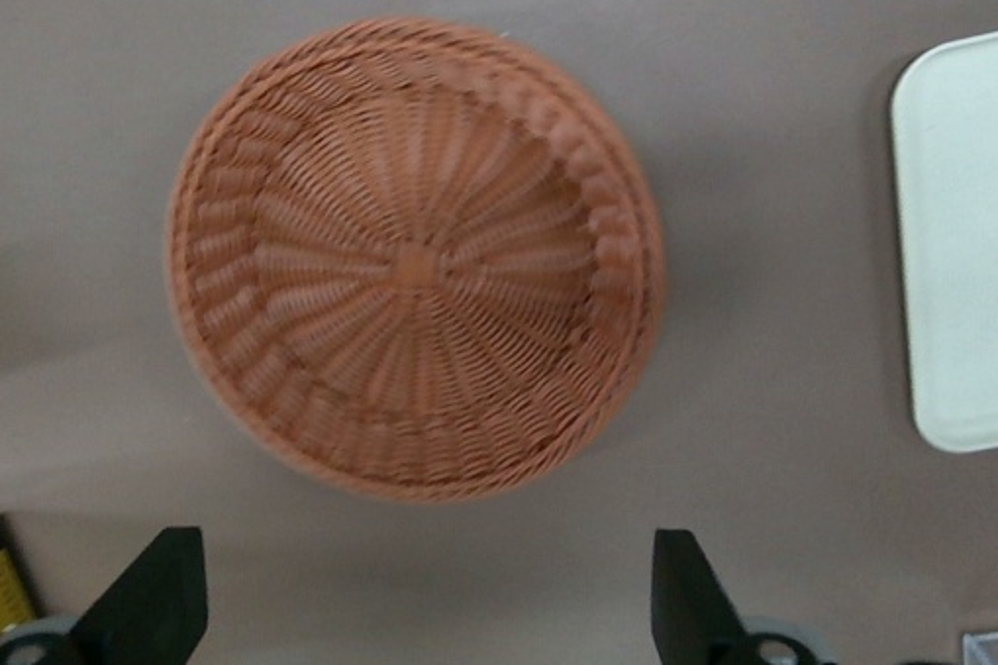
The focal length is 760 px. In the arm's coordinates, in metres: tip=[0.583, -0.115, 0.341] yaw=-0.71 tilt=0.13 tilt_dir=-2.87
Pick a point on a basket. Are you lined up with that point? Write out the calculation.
Basket: at (418, 265)
Where the gripper would land: (506, 240)
Offset right in the image ≈ -0.056 m
Offset up in the image ≈ -0.016 m
Image right, in the arm's axes = (cos(yaw), sin(yaw)) = (cos(-0.71), sin(-0.71)) = (0.758, -0.652)
Image up, in the arm's axes = (-sin(yaw), cos(yaw)) = (0.652, 0.758)
Move = offset right × image right + offset up × image up = -0.056 × (0.758, -0.652) + (-0.016) × (0.652, 0.758) = (-0.053, 0.024) m
Goal = tip + move = (0.583, -0.115) + (-0.053, 0.024) = (0.530, -0.091) m
Distance to move = √((-0.053)² + 0.024²) = 0.058 m
Lined up (within 0.02 m)? 0.058 ≥ 0.02, so no
